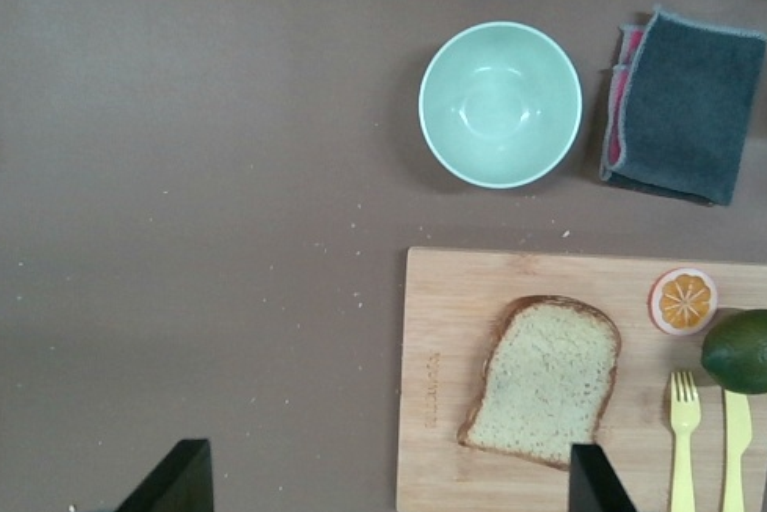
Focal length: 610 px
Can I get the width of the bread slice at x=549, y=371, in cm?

10.7 cm

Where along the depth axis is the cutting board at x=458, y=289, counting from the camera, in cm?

50.5 cm

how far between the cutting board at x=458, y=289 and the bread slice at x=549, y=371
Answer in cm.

10.1 cm

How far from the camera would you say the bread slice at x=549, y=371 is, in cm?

50.2 cm

